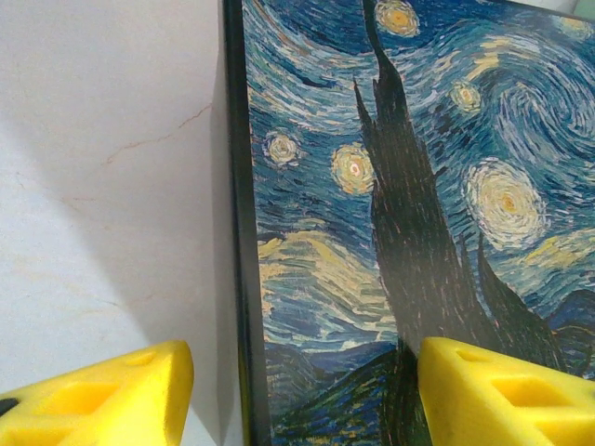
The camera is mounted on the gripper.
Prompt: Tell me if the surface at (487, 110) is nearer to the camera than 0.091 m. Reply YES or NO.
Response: NO

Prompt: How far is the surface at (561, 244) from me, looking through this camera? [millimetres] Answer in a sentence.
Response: The camera sees the surface at (561, 244) at a depth of 113 mm.

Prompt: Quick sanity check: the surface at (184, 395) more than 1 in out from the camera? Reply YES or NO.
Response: YES

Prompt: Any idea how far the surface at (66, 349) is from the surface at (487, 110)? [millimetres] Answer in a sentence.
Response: The direct distance between the surface at (66, 349) and the surface at (487, 110) works out to 178 mm.

